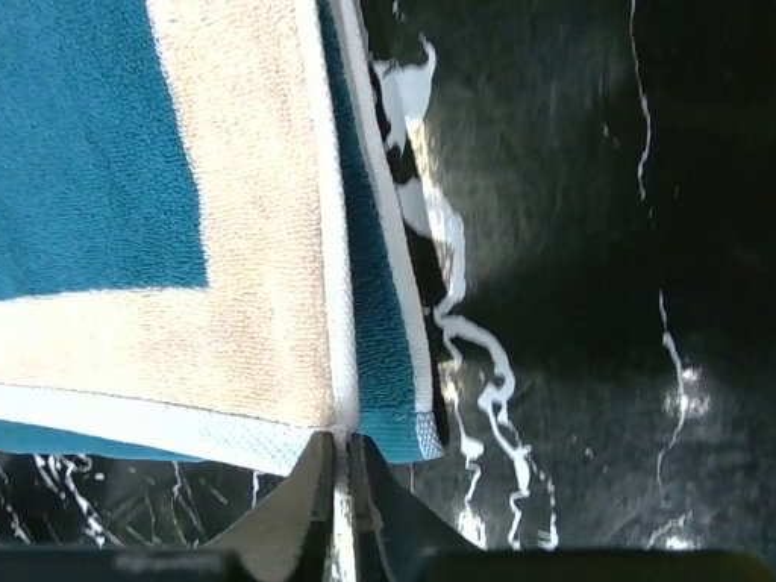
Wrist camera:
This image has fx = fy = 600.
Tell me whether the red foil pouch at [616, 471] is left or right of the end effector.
I don't see a red foil pouch.

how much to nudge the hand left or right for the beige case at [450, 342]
I'd need a view that shows the beige case, and this one doesn't.

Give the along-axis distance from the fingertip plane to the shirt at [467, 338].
I can't tell, because I don't see any shirt.

